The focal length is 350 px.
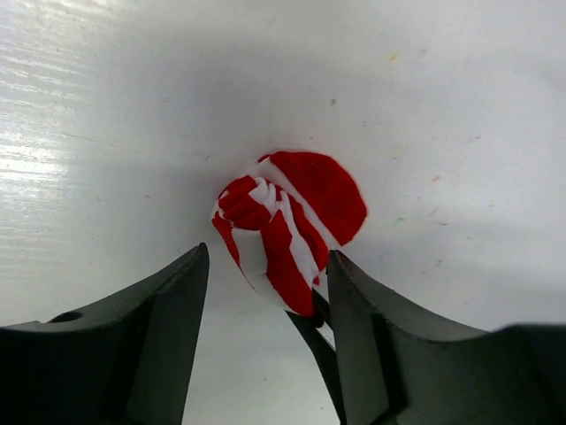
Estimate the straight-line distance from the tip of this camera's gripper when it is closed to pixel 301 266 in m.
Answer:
0.032

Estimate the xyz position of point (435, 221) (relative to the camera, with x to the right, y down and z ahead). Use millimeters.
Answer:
(117, 5, 262)

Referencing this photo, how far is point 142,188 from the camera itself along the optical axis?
0.172 m

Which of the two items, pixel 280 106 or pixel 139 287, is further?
pixel 280 106

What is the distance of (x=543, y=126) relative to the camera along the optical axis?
265 millimetres

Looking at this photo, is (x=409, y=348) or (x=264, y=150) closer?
(x=409, y=348)

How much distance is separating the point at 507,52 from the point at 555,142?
4.15 inches

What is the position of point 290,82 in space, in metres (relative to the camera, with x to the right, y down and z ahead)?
(0.005, -0.068, 0.179)

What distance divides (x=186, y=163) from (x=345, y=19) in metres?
0.110

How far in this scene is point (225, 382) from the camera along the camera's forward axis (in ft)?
0.815

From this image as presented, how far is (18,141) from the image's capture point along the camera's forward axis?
0.477 ft

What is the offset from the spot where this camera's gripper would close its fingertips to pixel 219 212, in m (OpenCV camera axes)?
(-0.024, -0.019, 0.020)

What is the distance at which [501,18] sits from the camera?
211 millimetres

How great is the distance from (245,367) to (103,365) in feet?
0.674

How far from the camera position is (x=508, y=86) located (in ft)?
0.772

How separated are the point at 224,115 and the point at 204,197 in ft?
0.145

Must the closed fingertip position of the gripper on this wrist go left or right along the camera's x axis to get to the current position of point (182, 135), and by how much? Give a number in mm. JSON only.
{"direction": "left", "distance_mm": 43}

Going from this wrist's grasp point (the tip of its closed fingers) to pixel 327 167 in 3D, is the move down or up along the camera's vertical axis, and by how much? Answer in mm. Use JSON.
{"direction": "up", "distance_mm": 44}

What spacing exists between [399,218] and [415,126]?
0.213ft

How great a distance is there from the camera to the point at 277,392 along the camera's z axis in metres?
0.274

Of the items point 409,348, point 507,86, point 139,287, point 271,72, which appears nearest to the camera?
point 409,348

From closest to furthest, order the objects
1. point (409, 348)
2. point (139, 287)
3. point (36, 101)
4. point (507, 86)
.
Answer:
point (409, 348), point (139, 287), point (36, 101), point (507, 86)

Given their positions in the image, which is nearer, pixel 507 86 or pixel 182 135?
pixel 182 135

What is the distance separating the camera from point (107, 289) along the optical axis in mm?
187

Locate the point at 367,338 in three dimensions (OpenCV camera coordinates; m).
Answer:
(0.020, 0.029, 0.082)

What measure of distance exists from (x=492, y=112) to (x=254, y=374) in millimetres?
254

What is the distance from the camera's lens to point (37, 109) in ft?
0.471
